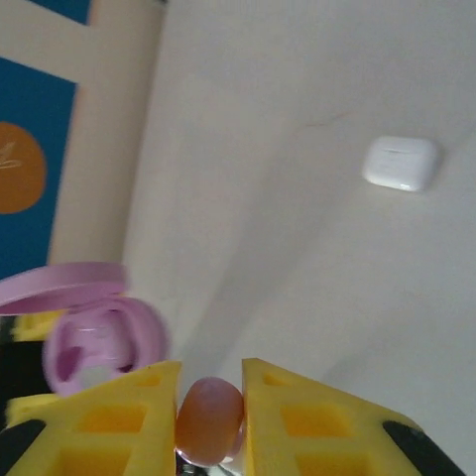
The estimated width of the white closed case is 59mm.
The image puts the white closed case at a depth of 329mm.
